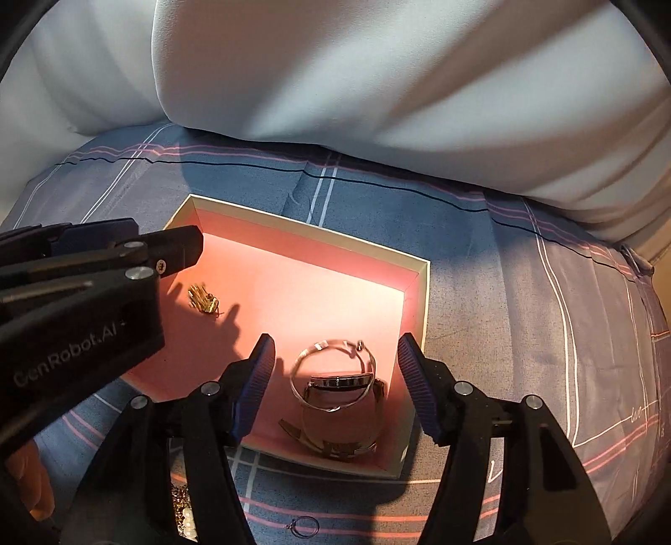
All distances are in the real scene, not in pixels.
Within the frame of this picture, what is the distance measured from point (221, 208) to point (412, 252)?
6.88 inches

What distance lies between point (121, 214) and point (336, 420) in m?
0.313

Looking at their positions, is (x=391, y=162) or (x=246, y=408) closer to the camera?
(x=246, y=408)

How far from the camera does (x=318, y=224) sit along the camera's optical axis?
24.5 centimetres

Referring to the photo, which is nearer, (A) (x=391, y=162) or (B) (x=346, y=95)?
(B) (x=346, y=95)

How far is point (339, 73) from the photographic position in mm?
142

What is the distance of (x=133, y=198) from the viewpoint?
237 mm

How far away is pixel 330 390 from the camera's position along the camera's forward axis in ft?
0.456

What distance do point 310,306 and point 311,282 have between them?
2.1 centimetres

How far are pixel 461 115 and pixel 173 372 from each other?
0.978 feet

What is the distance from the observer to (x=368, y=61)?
0.128 meters

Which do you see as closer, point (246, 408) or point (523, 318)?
point (246, 408)

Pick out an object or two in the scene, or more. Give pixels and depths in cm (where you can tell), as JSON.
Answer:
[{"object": "watch", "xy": [342, 419], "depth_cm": 15.4}, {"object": "small ring", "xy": [305, 525]}, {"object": "small gold brooch", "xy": [203, 298], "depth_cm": 17.5}, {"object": "silver wire bangle", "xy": [333, 369]}]

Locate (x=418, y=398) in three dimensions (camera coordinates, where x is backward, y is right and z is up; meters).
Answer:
(-0.086, 0.032, -0.049)

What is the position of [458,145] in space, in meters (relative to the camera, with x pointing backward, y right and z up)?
(-0.190, 0.109, 0.111)

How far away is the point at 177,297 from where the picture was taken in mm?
184

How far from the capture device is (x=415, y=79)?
13.3 cm

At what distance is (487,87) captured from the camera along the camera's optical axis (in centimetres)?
13.3
